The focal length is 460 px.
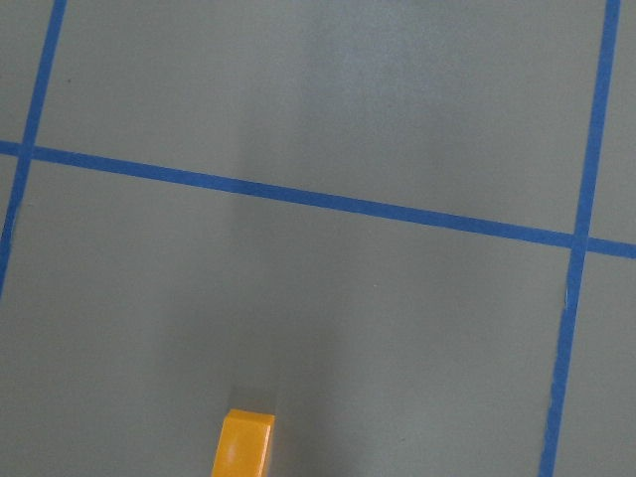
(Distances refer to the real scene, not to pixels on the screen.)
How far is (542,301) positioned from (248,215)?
212mm

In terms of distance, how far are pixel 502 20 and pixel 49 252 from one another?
1.200 feet

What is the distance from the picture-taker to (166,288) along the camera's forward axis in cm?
32.6

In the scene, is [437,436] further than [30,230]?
No

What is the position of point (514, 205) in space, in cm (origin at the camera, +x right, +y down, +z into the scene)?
(13.6, -2.2, 32.0)

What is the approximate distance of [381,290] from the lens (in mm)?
320

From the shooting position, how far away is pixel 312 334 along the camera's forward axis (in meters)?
0.320

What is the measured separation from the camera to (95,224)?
33.1cm

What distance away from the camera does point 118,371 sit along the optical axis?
323mm

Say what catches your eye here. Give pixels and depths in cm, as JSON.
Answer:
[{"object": "orange trapezoid", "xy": [246, 444], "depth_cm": 29.2}]

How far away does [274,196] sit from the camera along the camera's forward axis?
327mm

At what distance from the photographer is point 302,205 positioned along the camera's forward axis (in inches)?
12.83

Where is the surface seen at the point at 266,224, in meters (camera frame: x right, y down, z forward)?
(-0.037, -0.009, 0.326)

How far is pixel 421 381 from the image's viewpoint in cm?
31.5

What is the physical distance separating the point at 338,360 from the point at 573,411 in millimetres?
162

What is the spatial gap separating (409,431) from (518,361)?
8.8 centimetres
